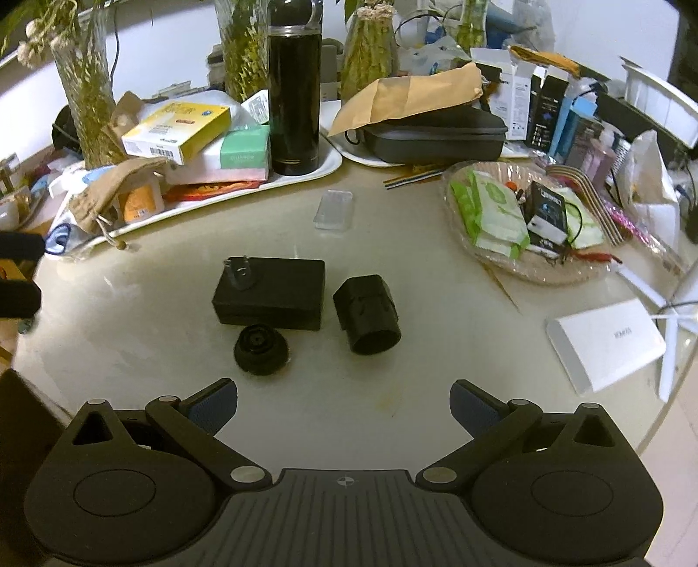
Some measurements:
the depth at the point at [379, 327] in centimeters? 22.0
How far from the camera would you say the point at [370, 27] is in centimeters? 40.1
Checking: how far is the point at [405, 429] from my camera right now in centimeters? 21.3
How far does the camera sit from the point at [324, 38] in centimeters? 69.9
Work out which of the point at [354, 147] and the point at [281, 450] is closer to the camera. point at [281, 450]
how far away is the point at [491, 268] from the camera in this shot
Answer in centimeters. 31.1
